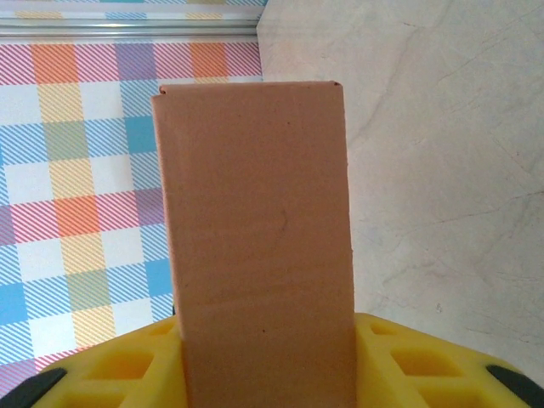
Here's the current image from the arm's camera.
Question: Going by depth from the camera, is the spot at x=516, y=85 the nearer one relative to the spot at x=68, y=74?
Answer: Yes.

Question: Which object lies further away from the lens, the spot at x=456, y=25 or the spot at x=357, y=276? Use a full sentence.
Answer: Comparing the spot at x=456, y=25 with the spot at x=357, y=276, the object at greater depth is the spot at x=357, y=276.

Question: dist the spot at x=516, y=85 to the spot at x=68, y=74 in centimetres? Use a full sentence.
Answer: Between the spot at x=516, y=85 and the spot at x=68, y=74, the distance is 84.5 centimetres.

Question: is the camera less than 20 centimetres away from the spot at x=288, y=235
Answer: Yes.

